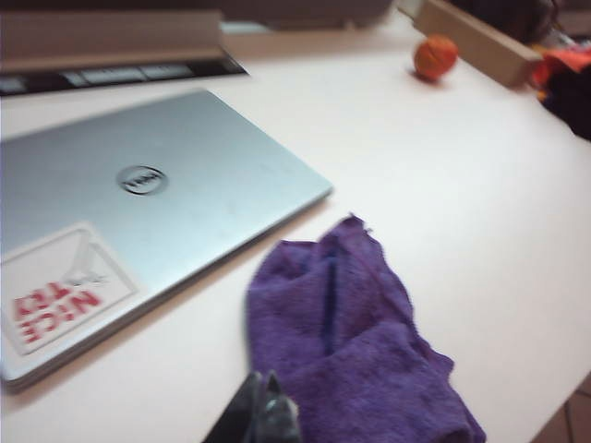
> Does the TCP fall short of the laptop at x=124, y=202 after 56 centimetres along its heading?
No
> The purple rag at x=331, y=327 on the left side of the tool?
No
> Tell me how much farther the gripper must advance to line up with the purple rag. (Unit: centimetres)
Approx. 17.7 centimetres
